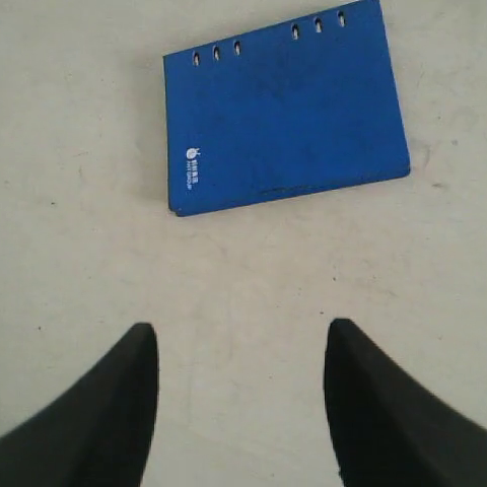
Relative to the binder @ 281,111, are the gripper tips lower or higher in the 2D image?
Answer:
Lower
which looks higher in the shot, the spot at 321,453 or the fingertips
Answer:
The fingertips
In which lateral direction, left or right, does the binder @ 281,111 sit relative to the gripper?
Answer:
Right
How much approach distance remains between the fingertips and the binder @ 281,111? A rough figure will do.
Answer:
31 cm
